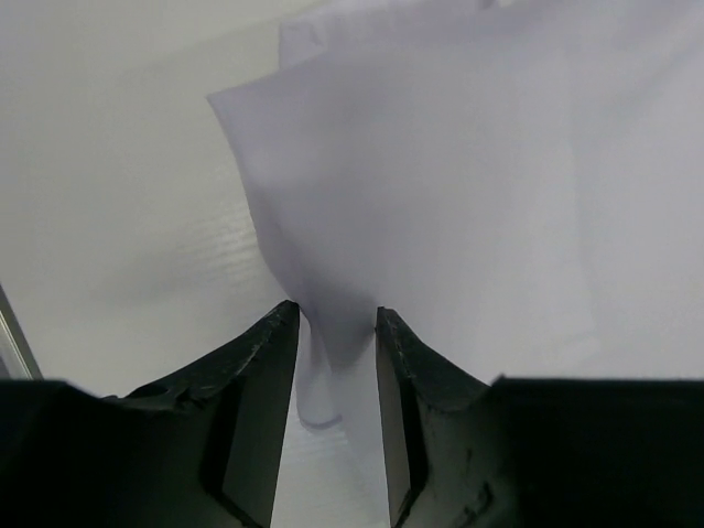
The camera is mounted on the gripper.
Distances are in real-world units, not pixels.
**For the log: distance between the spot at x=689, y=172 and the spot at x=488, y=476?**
I get 24.0 centimeters.

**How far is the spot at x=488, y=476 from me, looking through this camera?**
The camera is 3.8 centimeters from the spot at x=488, y=476.

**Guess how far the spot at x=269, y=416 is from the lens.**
That's 10.7 centimeters.

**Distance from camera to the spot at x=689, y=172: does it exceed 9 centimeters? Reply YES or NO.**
YES.

